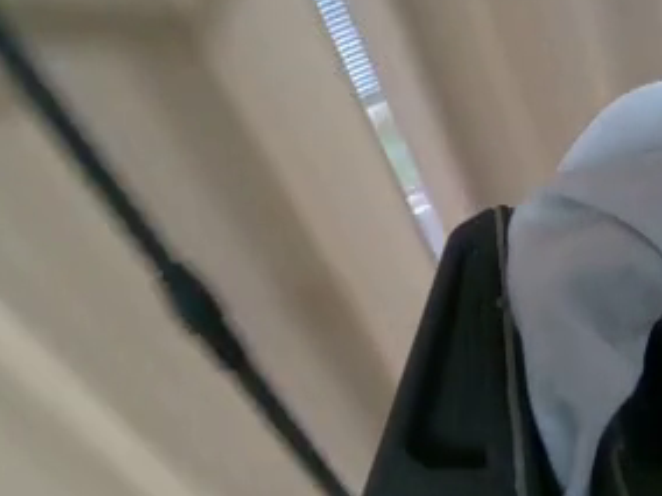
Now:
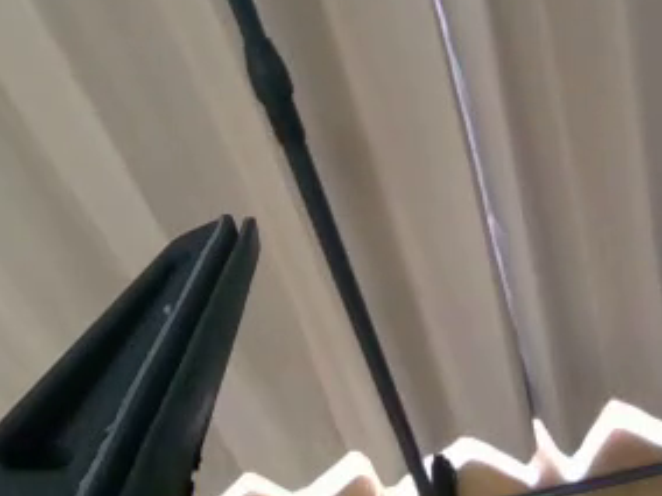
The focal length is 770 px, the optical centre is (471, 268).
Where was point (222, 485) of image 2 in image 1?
out of view
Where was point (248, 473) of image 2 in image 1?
out of view
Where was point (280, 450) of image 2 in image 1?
out of view
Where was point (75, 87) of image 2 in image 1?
out of view
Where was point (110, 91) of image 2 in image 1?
[34, 283]
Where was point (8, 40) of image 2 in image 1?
out of view
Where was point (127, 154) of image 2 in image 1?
[65, 343]
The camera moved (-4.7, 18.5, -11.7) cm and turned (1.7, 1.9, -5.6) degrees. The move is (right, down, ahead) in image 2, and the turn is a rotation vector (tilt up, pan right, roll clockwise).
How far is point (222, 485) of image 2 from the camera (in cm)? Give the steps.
Match in image 1: out of view, so can't triangulate
Depth by eye ≈ 136.4 cm
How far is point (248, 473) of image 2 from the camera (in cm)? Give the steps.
Match in image 1: out of view, so can't triangulate
Depth by eye ≈ 135.8 cm
